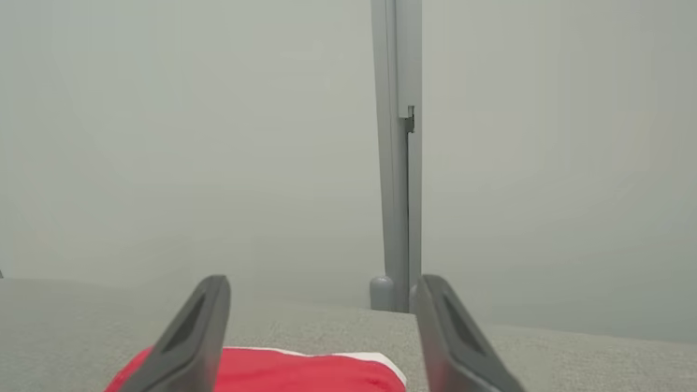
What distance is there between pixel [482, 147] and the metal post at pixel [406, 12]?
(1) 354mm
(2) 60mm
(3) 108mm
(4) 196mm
(4)

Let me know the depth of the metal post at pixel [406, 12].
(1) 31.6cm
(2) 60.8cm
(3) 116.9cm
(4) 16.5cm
(2)

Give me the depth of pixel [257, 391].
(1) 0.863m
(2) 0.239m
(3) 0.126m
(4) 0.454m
(2)

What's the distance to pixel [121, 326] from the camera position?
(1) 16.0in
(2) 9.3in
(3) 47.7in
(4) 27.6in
(1)

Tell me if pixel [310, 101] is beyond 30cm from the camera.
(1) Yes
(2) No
(1)

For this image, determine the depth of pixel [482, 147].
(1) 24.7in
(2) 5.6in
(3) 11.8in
(1)

